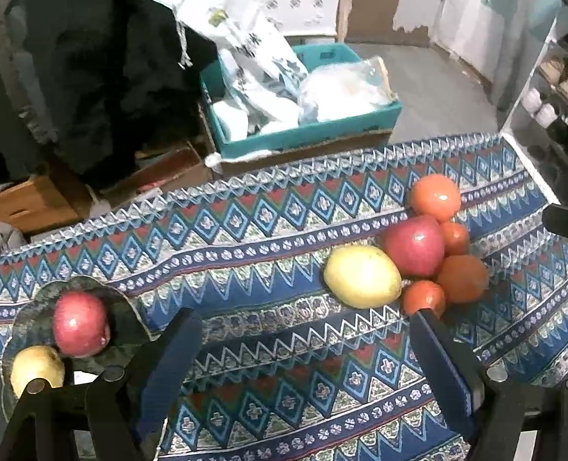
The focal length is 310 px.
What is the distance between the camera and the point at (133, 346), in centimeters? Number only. 27.4
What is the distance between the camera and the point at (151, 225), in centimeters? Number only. 35.1
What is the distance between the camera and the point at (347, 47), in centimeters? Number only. 61.3
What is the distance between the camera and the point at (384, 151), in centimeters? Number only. 40.7
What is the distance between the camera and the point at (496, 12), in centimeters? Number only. 98.4
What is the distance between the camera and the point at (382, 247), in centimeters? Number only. 32.3
